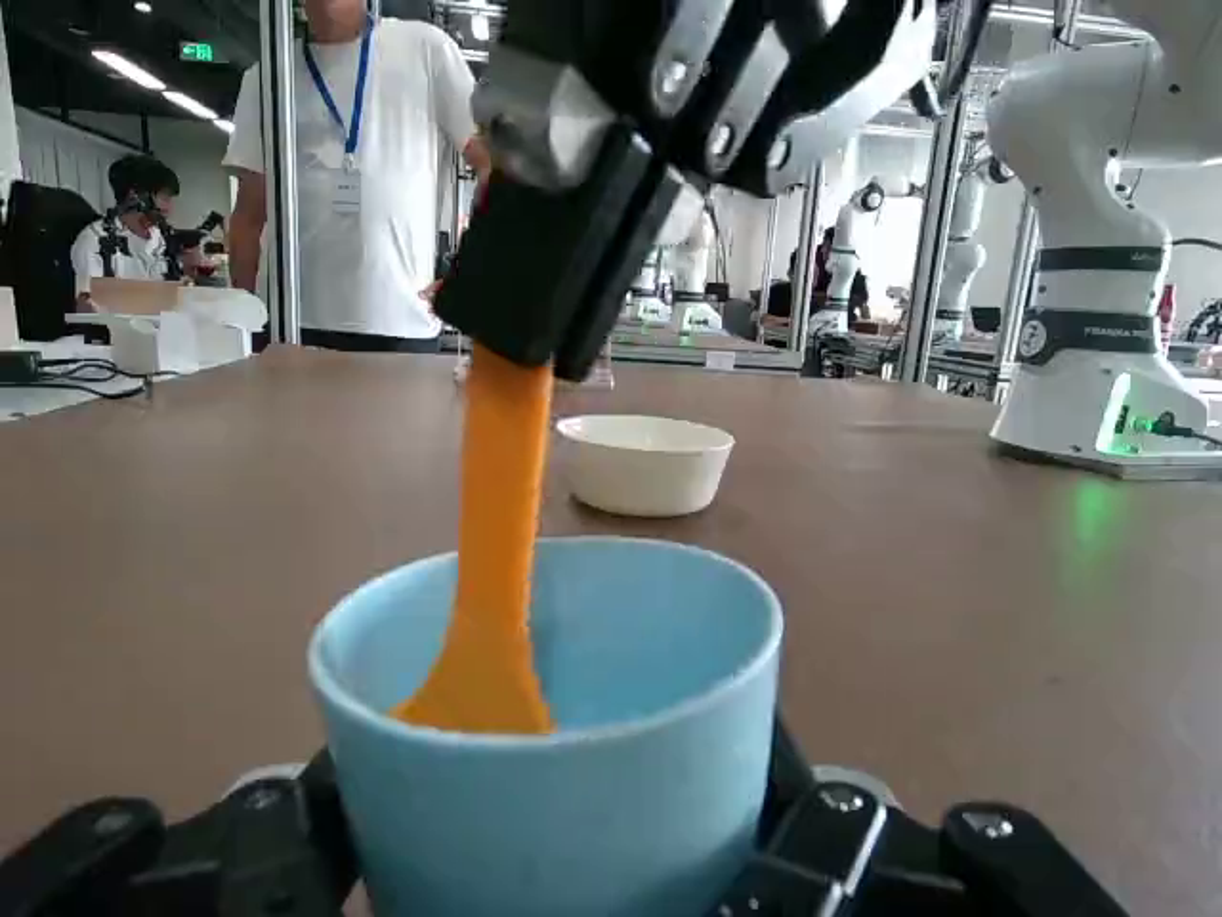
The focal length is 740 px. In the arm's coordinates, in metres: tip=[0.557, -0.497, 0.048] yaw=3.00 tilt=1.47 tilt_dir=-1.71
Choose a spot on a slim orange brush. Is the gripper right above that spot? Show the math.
Slim orange brush: pixel (495, 554)
Where the gripper would land: (575, 709)
Gap right in the picture ≈ -0.012 m
Gap up in the picture ≈ -0.032 m, after correcting for the viewing angle (in raw pixels, the point is above the landing spot)
Picture right, in the arm's axes = (cos(yaw), sin(yaw)) = (cos(3.00), sin(3.00)) = (-0.990, 0.141)
Picture up, in the arm's axes = (-sin(yaw), cos(yaw)) = (-0.141, -0.990)
Move = gap right × picture right + gap up × picture up = -0.012 × (-0.990, 0.141) + (-0.032) × (-0.141, -0.990) = (0.016, 0.030) m
Target = tip + move = (0.557, -0.497) + (0.016, 0.030) = (0.573, -0.467) m
Length of the move = √(0.016² + 0.030²) = 0.034 m
Lined up (within 0.02 m)? 0.034 ≥ 0.02, so no
